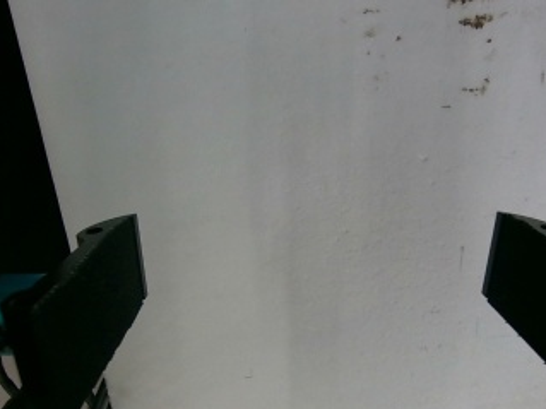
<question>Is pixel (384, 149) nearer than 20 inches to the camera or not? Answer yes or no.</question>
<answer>Yes.</answer>
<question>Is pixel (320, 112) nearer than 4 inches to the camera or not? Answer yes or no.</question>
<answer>No.</answer>
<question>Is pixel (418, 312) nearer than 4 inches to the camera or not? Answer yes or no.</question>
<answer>No.</answer>
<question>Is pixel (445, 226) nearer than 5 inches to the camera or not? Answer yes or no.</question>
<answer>No.</answer>
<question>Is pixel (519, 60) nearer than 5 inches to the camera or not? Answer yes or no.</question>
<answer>No.</answer>
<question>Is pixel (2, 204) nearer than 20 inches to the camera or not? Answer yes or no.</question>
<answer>Yes.</answer>
